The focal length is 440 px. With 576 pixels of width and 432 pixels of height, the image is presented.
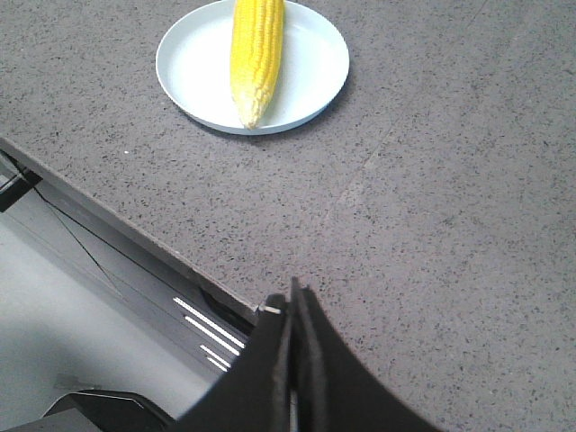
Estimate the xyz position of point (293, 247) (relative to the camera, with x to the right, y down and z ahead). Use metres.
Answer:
(0.007, 0.033, 0.343)

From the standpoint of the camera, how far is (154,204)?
1.182 ft

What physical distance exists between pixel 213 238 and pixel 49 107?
0.686ft

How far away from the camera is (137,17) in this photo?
0.48 metres

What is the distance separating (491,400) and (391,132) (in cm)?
22.9

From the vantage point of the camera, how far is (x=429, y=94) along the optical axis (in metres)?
0.43

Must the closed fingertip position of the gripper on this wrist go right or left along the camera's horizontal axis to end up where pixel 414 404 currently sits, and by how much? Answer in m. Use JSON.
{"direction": "right", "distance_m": 0.080}

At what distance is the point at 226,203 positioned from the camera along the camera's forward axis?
1.190 feet

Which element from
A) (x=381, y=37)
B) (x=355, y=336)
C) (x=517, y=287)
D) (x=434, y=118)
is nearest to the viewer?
(x=355, y=336)

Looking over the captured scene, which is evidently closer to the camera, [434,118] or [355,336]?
[355,336]

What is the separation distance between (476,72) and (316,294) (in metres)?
0.29

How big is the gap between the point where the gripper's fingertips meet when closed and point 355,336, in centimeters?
20.6

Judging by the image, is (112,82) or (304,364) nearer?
(304,364)

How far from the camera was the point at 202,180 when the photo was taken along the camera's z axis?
1.228ft

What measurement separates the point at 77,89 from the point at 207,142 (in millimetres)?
142

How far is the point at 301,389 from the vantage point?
87 mm

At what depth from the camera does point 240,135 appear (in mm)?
401

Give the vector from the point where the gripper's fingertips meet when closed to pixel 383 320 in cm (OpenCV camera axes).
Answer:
(6.7, 5.0, 19.8)

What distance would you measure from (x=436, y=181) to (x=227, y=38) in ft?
0.85

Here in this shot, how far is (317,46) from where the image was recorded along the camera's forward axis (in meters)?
0.46

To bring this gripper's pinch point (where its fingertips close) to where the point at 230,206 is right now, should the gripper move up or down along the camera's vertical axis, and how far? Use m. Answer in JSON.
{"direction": "up", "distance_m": 0.031}

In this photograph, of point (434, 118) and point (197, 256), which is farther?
point (434, 118)

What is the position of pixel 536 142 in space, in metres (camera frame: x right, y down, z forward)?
(0.228, -0.057, 0.406)

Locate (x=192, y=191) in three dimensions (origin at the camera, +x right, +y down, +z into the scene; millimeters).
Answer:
(-77, -12, 368)

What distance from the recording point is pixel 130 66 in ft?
1.46

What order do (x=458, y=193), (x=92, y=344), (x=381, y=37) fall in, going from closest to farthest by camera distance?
(x=458, y=193), (x=381, y=37), (x=92, y=344)

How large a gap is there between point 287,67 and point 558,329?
1.057ft
